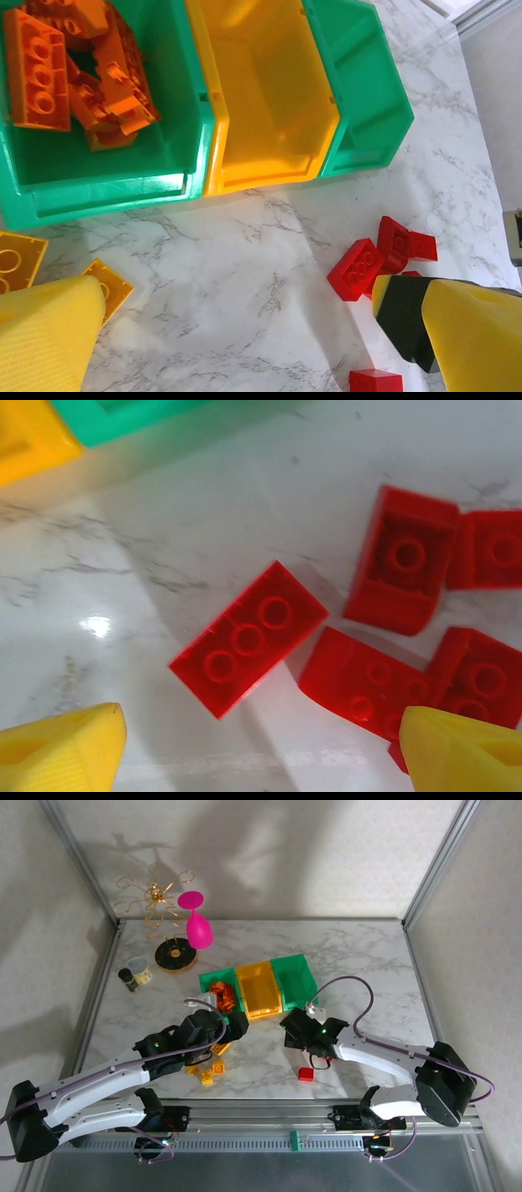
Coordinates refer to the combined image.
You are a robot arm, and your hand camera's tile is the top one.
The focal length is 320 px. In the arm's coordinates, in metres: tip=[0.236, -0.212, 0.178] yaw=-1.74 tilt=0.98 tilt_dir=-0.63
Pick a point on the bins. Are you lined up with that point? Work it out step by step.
Bins: pixel (218, 139)
Going straight down, the gripper lands at: (135, 296)
Gap right in the picture ≈ 0.024 m
Gap up in the picture ≈ 0.102 m
Picture right, in the arm's axes = (cos(yaw), sin(yaw)) = (cos(-1.74), sin(-1.74)) = (-0.168, -0.986)
Picture up, in the arm's axes = (-sin(yaw), cos(yaw)) = (0.986, -0.168)
Move = gap right * picture right + gap up * picture up = 0.024 * (-0.168, -0.986) + 0.102 * (0.986, -0.168) = (0.097, -0.041) m
Target = tip + move = (0.236, -0.212) + (0.097, -0.041) = (0.333, -0.253) m
Length of the move = sqrt(0.097^2 + (-0.041)^2) = 0.105 m
Lined up (within 0.02 m)? 0.105 >= 0.02, so no
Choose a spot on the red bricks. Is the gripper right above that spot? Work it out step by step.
Red bricks: pixel (359, 268)
Going straight down, the gripper lands at: (135, 296)
Gap right in the picture ≈ 0.214 m
Gap up in the picture ≈ 0.032 m
Picture right, in the arm's axes = (cos(yaw), sin(yaw)) = (cos(-1.74), sin(-1.74)) = (-0.168, -0.986)
Picture up, in the arm's axes = (-sin(yaw), cos(yaw)) = (0.986, -0.168)
Move = gap right * picture right + gap up * picture up = 0.214 * (-0.168, -0.986) + 0.032 * (0.986, -0.168) = (-0.004, -0.216) m
Target = tip + move = (0.236, -0.212) + (-0.004, -0.216) = (0.232, -0.428) m
Length of the move = sqrt((-0.004)^2 + (-0.216)^2) = 0.216 m
Lined up (within 0.02 m)? 0.216 >= 0.02, so no
